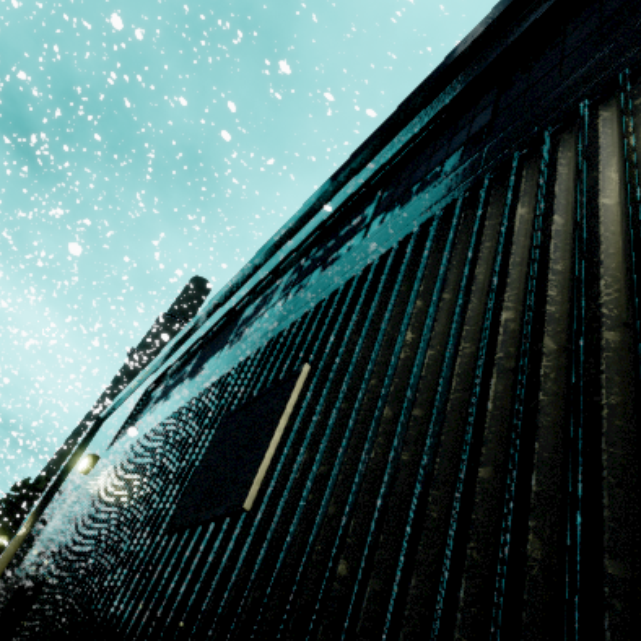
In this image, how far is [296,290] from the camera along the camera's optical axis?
5.40 metres

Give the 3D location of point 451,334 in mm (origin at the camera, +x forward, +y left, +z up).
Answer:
(2122, -498, -67)

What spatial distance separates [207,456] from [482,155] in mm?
2492

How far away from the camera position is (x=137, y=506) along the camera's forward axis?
417cm

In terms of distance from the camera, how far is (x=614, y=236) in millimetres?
1782

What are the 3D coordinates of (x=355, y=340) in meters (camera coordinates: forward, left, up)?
(2.85, -0.18, -0.12)

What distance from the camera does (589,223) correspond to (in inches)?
76.2

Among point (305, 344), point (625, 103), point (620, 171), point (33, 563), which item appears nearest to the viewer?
point (620, 171)

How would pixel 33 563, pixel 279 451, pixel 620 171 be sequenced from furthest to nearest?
pixel 33 563 > pixel 279 451 > pixel 620 171

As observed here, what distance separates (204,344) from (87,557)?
392 centimetres

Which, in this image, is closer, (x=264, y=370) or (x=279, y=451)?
(x=279, y=451)

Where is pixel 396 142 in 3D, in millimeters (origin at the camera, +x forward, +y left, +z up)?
(5445, -686, 1669)

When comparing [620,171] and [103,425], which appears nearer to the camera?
[620,171]

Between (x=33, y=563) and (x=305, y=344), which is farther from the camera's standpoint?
(x=33, y=563)

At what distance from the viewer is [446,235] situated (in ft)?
9.36

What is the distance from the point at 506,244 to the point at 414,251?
0.82m

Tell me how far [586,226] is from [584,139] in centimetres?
64

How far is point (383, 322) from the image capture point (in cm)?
272

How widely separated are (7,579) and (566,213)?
9.81 meters

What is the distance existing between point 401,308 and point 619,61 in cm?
139

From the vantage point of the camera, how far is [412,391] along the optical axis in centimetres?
205

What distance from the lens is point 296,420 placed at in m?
2.73

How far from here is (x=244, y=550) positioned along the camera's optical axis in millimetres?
2187
